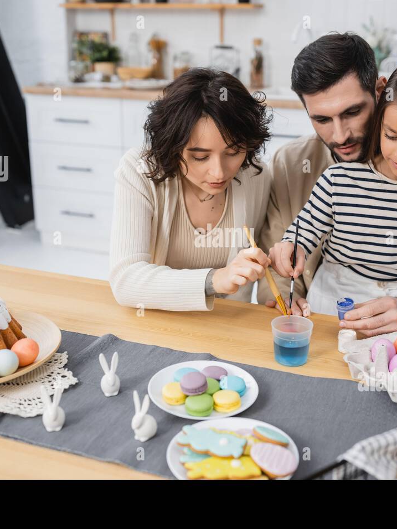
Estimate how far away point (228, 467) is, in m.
0.911
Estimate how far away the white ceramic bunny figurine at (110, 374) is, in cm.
112.7
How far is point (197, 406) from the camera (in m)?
1.062
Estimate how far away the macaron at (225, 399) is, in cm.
108.0
